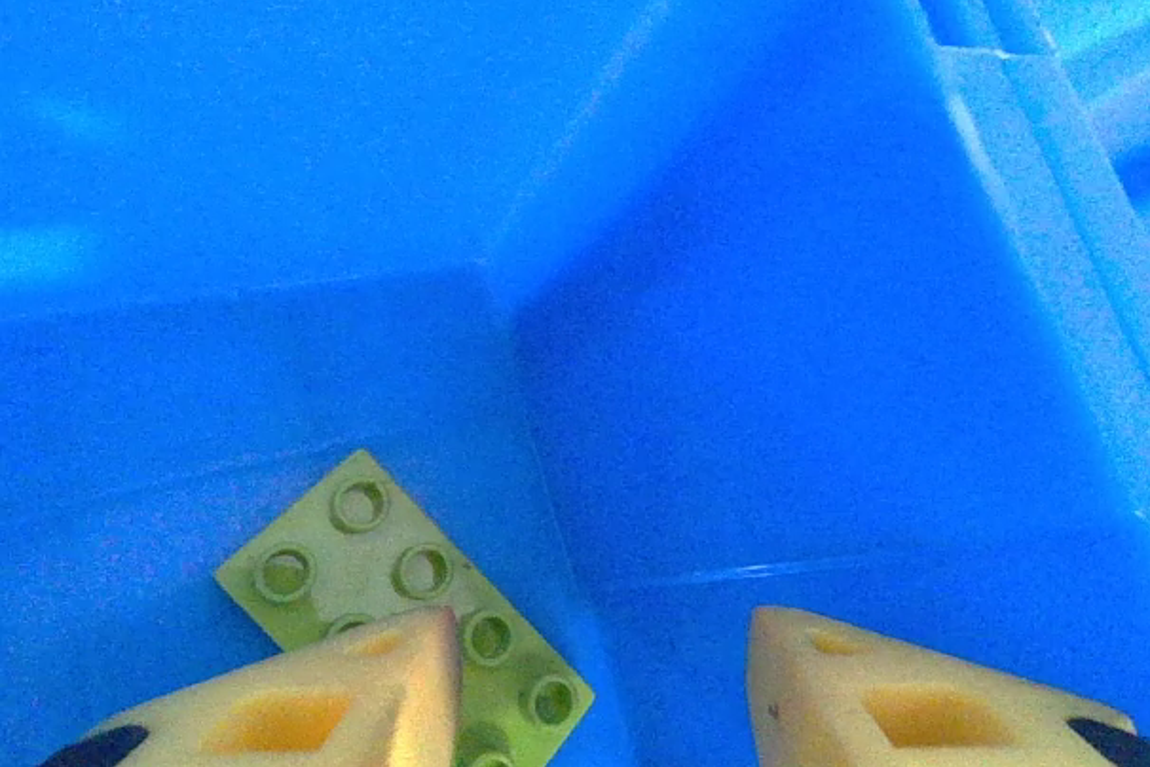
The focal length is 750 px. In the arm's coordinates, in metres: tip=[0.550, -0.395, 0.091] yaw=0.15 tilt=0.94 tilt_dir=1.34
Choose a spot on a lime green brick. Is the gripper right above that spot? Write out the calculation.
Lime green brick: at (363, 564)
Where the gripper would land: (486, 658)
Offset right in the picture ≈ -0.022 m
Offset up in the picture ≈ 0.015 m
Picture right, in the arm's axes = (cos(yaw), sin(yaw)) = (cos(0.15), sin(0.15)) = (0.989, 0.149)
Picture up, in the arm's axes = (-sin(yaw), cos(yaw)) = (-0.149, 0.989)
Move = offset right * picture right + offset up * picture up = -0.022 * (0.989, 0.149) + 0.015 * (-0.149, 0.989) = (-0.024, 0.012) m
Target = tip + move = (0.550, -0.395) + (-0.024, 0.012) = (0.526, -0.383) m
Distance to move = sqrt((-0.024)^2 + 0.012^2) = 0.027 m
Lined up (within 0.02 m)? 0.027 >= 0.02, so no
